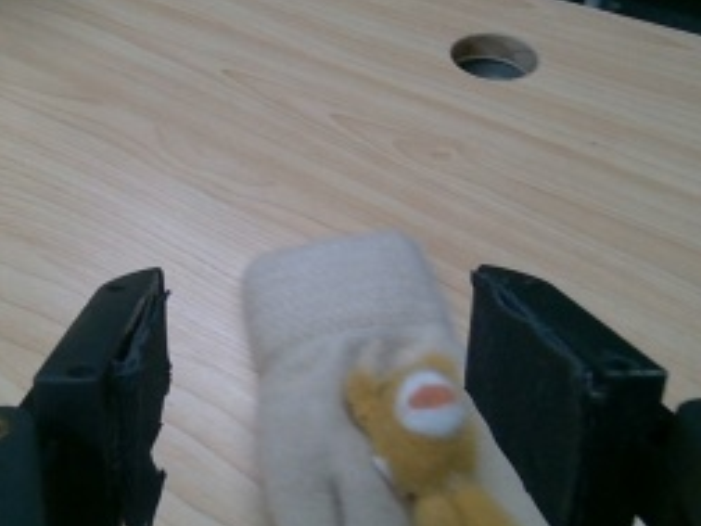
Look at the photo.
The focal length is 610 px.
(1) How far is pixel (440, 32) from where the picture was taken?
(A) 155.9 centimetres (B) 38.4 centimetres (C) 19.1 centimetres (D) 77.4 centimetres
Solution: (B)
(2) Is pixel (549, 505) further away from the camera than pixel (571, 218)?
(A) Yes (B) No
Solution: (B)
(3) Tell me the distance from the viewpoint to pixel (591, 441).
(A) 7.3 centimetres (B) 15.4 centimetres
Solution: (A)
(4) Determine the distance from pixel (265, 207) to pixel (571, 218).
(A) 19.6 centimetres (B) 13.8 centimetres
Solution: (B)
(5) From this vantage point, how far off is pixel (29, 140)?
(A) 59.1 centimetres (B) 30.1 centimetres (C) 115.8 centimetres
Solution: (B)
(6) How far does the camera sit from pixel (265, 207)?
(A) 59.8 centimetres (B) 27.9 centimetres
Solution: (B)
(7) Could you tell me how far apart pixel (591, 441) and pixel (29, 140) really are?
(A) 31.4 centimetres (B) 45.4 centimetres (C) 65.7 centimetres
Solution: (A)
(8) What's the straight distance from pixel (549, 505) over to pixel (368, 237)?
(A) 10.7 centimetres (B) 17.3 centimetres
Solution: (B)
